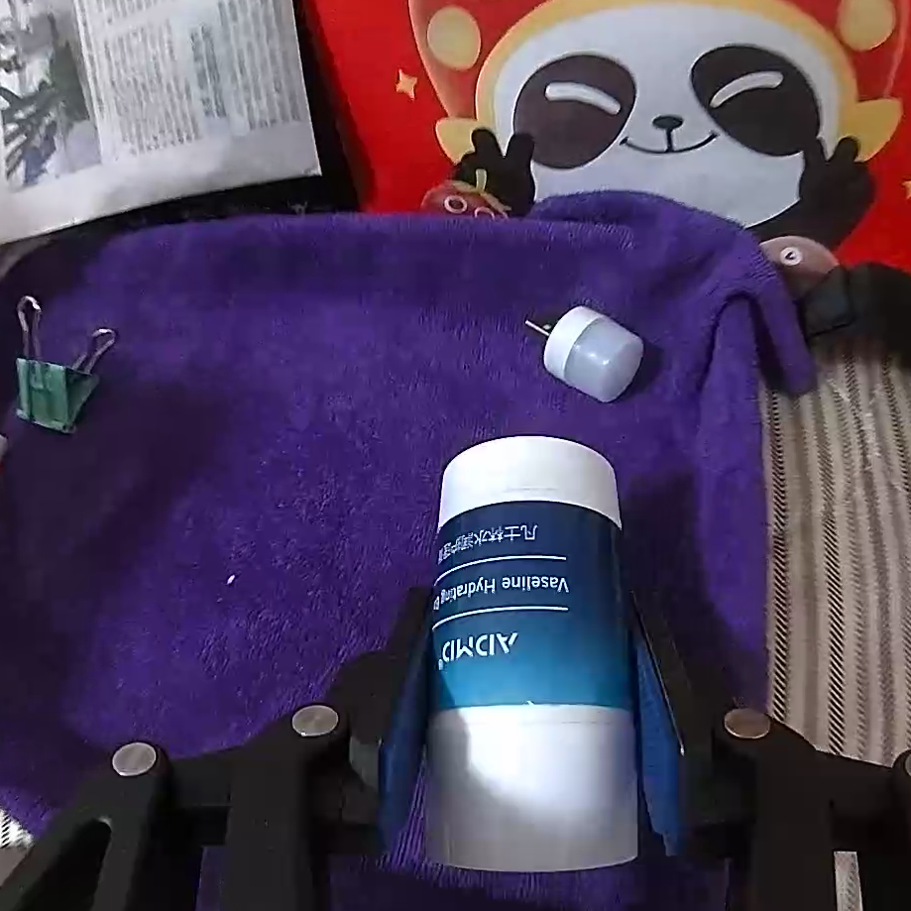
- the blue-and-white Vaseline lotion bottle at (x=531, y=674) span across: 33 mm
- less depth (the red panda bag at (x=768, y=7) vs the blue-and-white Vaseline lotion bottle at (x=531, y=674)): The blue-and-white Vaseline lotion bottle
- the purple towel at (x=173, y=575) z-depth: 160 mm
